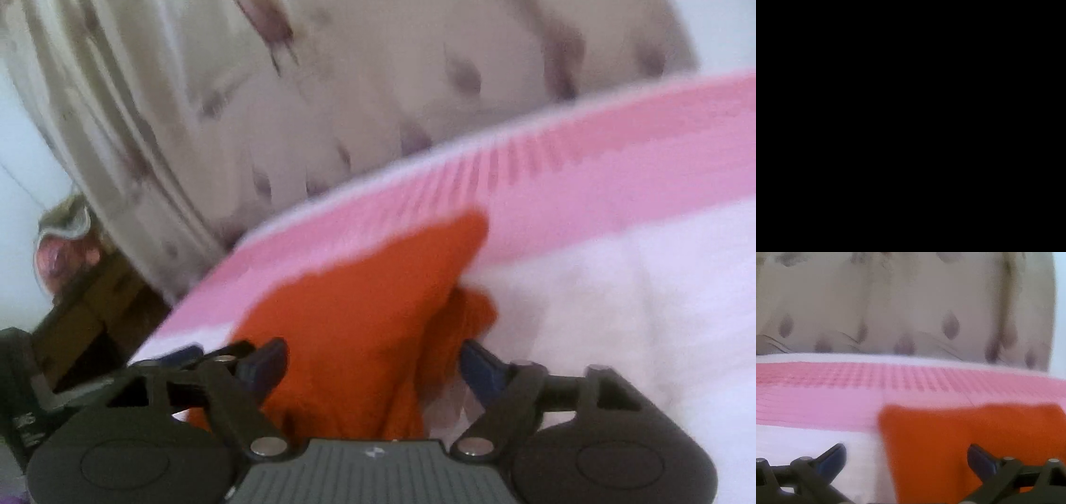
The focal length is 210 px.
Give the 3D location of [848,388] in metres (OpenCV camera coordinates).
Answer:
(-0.129, 0.020, 0.411)

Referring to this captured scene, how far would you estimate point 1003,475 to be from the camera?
7.4cm

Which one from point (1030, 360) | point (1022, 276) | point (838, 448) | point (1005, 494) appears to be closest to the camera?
point (1005, 494)

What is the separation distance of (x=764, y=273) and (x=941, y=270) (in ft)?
1.81

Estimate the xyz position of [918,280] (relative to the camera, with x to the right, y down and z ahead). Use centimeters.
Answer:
(2.0, -28.0, 54.1)

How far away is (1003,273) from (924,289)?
250 mm

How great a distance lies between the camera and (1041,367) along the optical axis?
2.069ft

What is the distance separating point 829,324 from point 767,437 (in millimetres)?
399

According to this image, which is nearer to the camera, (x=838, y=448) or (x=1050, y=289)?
(x=838, y=448)

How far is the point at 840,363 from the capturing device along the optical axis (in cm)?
51.6

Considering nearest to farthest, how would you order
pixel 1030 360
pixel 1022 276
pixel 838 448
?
pixel 838 448 < pixel 1022 276 < pixel 1030 360

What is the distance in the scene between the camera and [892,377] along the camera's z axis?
0.47 meters

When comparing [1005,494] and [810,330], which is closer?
[1005,494]

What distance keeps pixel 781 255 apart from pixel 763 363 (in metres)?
0.34

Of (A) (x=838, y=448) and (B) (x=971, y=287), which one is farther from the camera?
(B) (x=971, y=287)

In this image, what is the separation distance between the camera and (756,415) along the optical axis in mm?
295

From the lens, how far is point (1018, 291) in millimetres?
519

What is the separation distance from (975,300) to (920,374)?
29.2 cm

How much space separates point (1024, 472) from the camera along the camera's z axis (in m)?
0.08

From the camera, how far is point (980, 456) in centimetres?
11.2

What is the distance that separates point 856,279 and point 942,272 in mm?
245

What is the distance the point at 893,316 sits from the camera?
577 mm

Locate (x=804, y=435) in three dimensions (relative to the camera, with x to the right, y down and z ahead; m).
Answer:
(-0.165, 0.086, 0.276)
